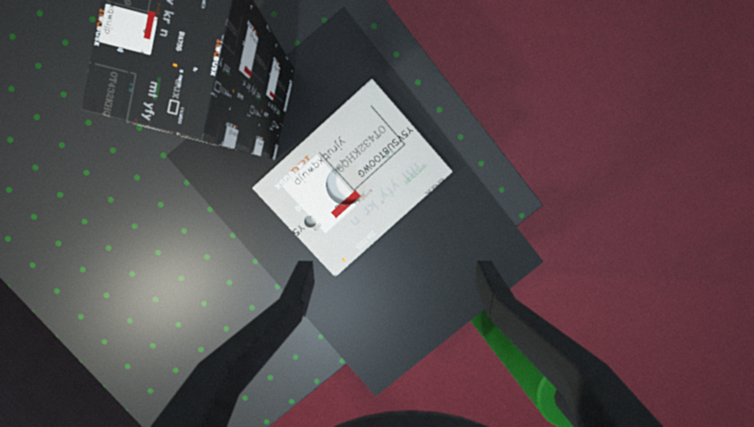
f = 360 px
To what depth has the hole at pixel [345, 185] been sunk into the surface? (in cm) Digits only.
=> 1.2
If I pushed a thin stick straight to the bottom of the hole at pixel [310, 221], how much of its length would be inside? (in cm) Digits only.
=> 0.9
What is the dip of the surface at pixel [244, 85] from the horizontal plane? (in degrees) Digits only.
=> 90
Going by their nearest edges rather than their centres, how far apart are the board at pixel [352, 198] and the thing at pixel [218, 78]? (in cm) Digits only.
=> 0.9
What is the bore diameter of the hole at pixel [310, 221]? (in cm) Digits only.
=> 1.5
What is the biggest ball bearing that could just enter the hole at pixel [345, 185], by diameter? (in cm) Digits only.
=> 4.9
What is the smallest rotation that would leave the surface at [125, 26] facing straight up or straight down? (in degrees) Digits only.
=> 0
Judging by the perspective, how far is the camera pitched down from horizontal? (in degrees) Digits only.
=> 85
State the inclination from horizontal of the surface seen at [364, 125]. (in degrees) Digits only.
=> 0
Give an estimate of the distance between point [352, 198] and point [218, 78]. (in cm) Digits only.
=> 22.9
